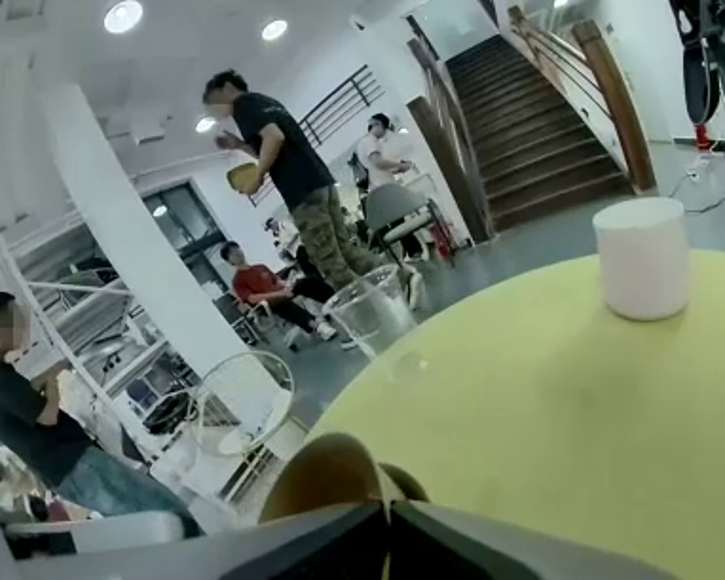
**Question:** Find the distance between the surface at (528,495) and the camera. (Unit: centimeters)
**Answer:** 13.1 centimeters

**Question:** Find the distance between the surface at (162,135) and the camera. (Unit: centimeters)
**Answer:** 568.4 centimeters

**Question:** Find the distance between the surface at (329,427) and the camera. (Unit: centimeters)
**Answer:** 32.6 centimeters

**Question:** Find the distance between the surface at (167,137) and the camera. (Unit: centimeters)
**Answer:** 597.5 centimeters

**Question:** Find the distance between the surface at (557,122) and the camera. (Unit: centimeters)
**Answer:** 249.3 centimeters

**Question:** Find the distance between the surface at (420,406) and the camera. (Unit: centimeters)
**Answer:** 27.3 centimeters

